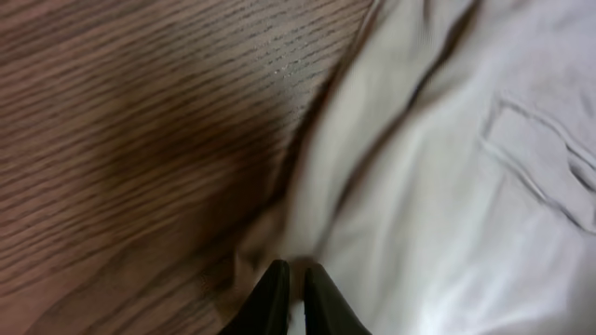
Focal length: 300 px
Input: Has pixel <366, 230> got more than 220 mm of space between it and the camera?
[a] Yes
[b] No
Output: [b]
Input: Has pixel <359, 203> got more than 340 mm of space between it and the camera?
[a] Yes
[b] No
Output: [b]
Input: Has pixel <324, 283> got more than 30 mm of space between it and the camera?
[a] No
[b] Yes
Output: [b]
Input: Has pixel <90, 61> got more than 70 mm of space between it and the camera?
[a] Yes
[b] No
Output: [a]
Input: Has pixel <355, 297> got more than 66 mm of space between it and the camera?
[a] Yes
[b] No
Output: [a]
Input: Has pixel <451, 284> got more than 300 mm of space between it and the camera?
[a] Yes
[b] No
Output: [b]
